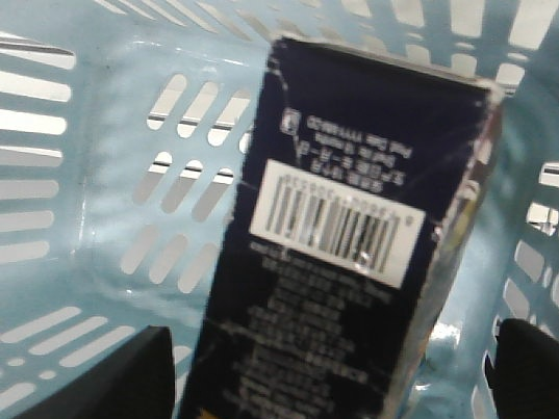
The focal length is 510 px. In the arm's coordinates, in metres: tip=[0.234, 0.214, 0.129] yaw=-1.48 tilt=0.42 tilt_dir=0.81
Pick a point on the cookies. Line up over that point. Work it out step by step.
Cookies: pixel (344, 280)
Spot straight below the gripper: (333, 360)
Offset right in the picture ≈ 0.007 m
Offset up in the picture ≈ 0.021 m
Picture right, in the arm's axes = (cos(yaw), sin(yaw)) = (cos(-1.48), sin(-1.48)) = (0.091, -0.996)
Picture up, in the arm's axes = (-sin(yaw), cos(yaw)) = (0.996, 0.091)
Move = offset right * picture right + offset up * picture up = 0.007 * (0.091, -0.996) + 0.021 * (0.996, 0.091) = (0.022, -0.005) m
New position = tip + move = (0.234, 0.214) + (0.022, -0.005) = (0.256, 0.209) m
Distance to move = sqrt(0.022^2 + (-0.005)^2) = 0.023 m
Already lined up (within 0.02 m)? 0.023 >= 0.02, so no
